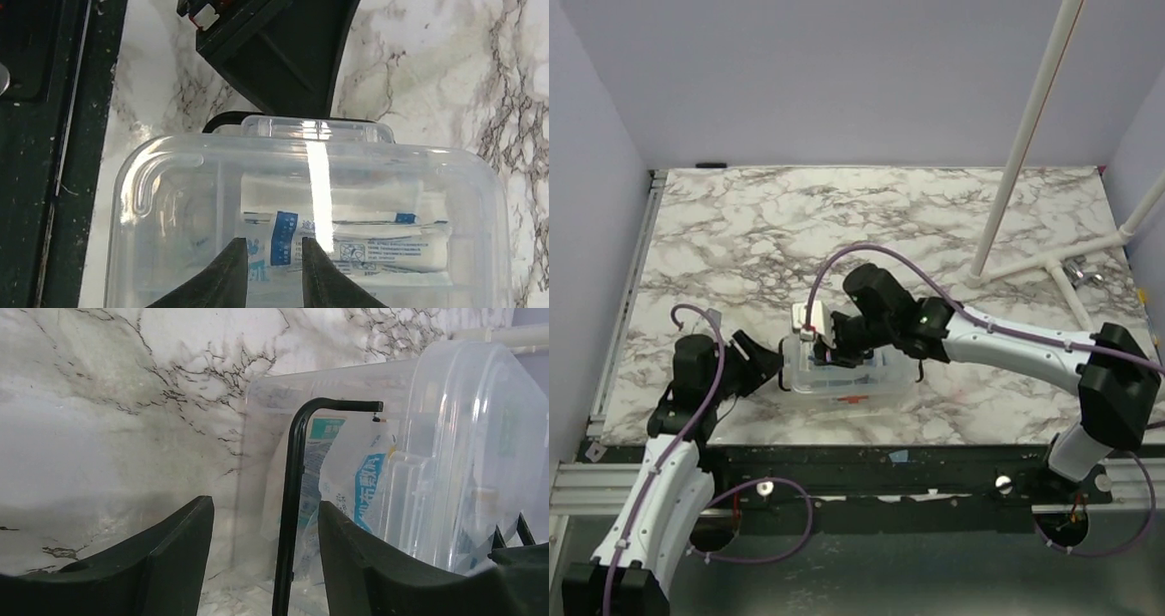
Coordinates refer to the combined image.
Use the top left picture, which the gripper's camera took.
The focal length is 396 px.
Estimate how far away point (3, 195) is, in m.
0.267
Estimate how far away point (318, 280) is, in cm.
9.9
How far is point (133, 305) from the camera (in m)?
0.151
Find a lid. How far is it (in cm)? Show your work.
Location: (421, 177)
Endpoints: (112, 218), (505, 209)
Apparent size = sqrt((505 - 112)**2 + (218 - 209)**2) = 393 px
Physical size ~ 16.5 cm
Distance from the camera = focal length * physical size / apparent size = 396 * 16.5 / 393 = 16.6 cm
